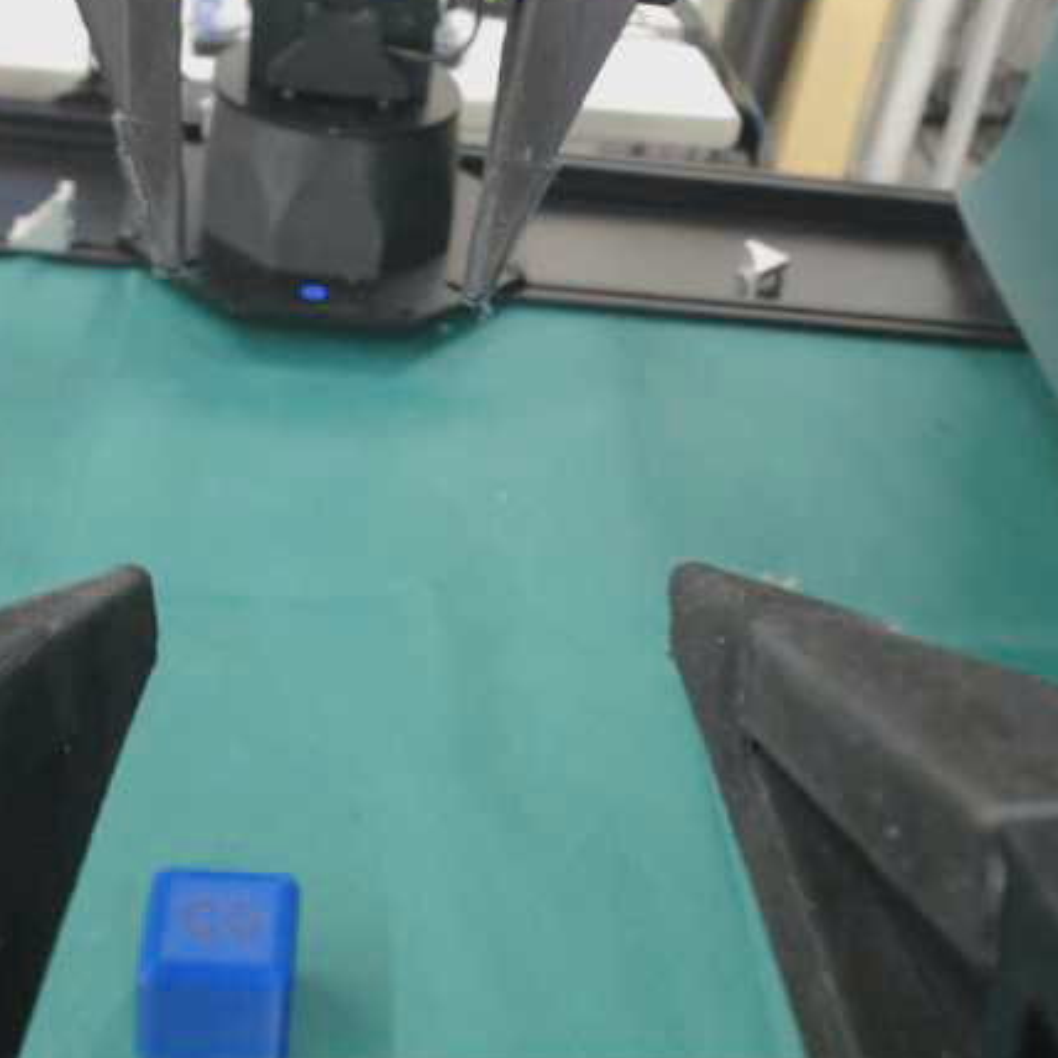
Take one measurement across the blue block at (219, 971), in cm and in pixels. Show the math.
Real size ≈ 3.8 cm
Opposite edges: (140, 968), (293, 974)
Apparent size = √((293 - 140)² + (974 - 968)²) = 153 px
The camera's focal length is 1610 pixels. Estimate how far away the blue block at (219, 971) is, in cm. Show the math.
Depth = focal length · real size / apparent size = 1610 · 3.8 / 153 = 40.0 cm
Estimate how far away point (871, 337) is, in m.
0.794
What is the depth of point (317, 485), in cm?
63.7
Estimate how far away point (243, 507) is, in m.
0.618
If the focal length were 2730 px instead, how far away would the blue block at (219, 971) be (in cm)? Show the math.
Depth = focal length · real size / apparent size = 2730 · 3.8 / 153 = 67.8 cm
